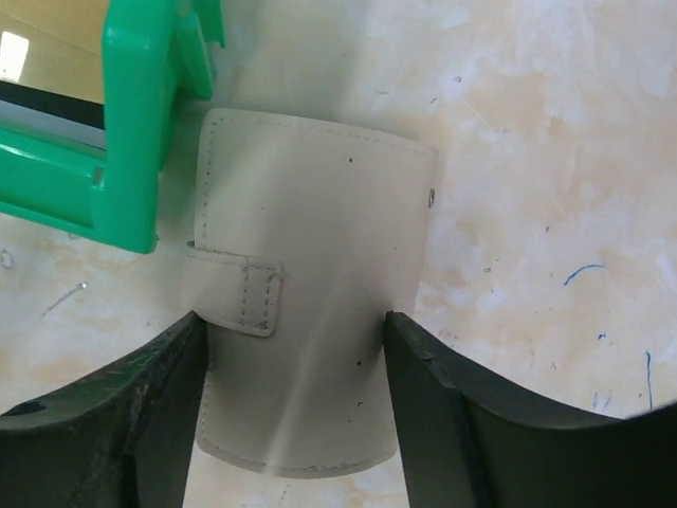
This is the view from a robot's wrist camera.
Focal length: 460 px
3D distance between the card holder at column 303, row 306 and pixel column 550, row 274 = 0.104m
sensor-to-worktop at column 604, row 160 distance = 0.183m
measured depth of the card holder at column 303, row 306 = 0.135m
the green bin at column 127, row 137 depth estimate = 0.091m
pixel column 316, row 235 compared to pixel column 591, row 382, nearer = Pixel column 316, row 235
depth of pixel column 550, row 274 = 0.181m
